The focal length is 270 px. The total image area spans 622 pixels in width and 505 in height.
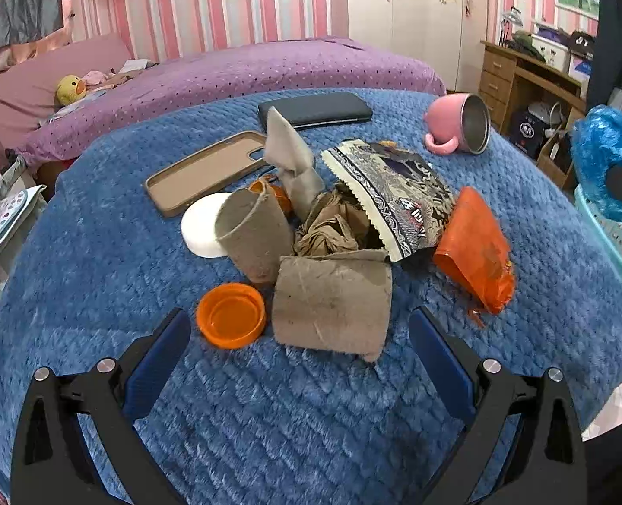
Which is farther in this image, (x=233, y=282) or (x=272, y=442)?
(x=233, y=282)

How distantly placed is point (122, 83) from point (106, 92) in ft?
0.915

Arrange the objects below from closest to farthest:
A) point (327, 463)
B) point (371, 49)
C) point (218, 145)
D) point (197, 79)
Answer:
point (327, 463) → point (218, 145) → point (197, 79) → point (371, 49)

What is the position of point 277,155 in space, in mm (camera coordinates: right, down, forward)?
(-23, -68, 179)

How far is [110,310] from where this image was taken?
0.147 m

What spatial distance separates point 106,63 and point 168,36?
0.740m

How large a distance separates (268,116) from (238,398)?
176 mm

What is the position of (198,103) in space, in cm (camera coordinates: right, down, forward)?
(-40.3, -53.5, 79.3)

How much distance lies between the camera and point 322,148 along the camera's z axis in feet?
0.927

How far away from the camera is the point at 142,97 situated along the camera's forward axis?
741mm

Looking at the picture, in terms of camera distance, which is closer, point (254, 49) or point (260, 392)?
point (260, 392)

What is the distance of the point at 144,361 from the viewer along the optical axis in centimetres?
6.7

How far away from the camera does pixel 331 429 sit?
0.110 metres

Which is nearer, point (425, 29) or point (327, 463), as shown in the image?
point (327, 463)

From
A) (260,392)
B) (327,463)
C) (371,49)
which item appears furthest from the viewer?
(371,49)

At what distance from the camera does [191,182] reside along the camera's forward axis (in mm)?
240

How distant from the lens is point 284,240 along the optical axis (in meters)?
0.157

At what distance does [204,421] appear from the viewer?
10.9cm

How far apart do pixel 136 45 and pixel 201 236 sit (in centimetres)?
308.3

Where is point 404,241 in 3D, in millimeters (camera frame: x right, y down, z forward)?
(50, -5, 138)

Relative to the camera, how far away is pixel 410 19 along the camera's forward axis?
153.8 centimetres

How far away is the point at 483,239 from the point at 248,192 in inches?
6.05

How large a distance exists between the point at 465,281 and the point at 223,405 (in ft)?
0.499
